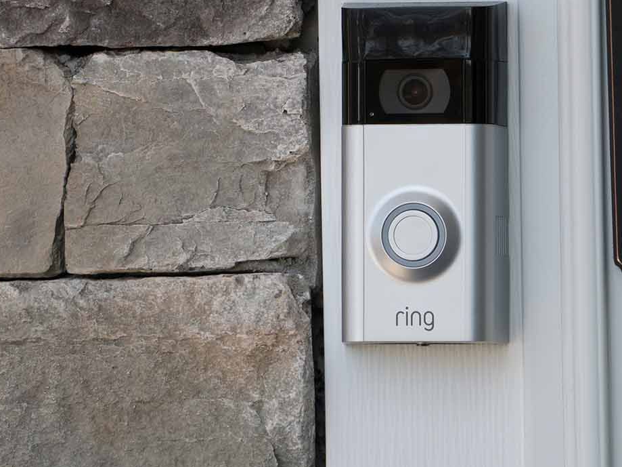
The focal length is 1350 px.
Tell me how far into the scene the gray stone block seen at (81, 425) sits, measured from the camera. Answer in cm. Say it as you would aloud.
Fifty-two centimetres
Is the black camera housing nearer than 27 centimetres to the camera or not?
No
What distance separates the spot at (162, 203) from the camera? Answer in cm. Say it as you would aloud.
Fifty-three centimetres
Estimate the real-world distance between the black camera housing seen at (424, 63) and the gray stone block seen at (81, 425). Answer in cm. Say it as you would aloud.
Nineteen centimetres
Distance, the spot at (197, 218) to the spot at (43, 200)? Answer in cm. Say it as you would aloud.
Six centimetres
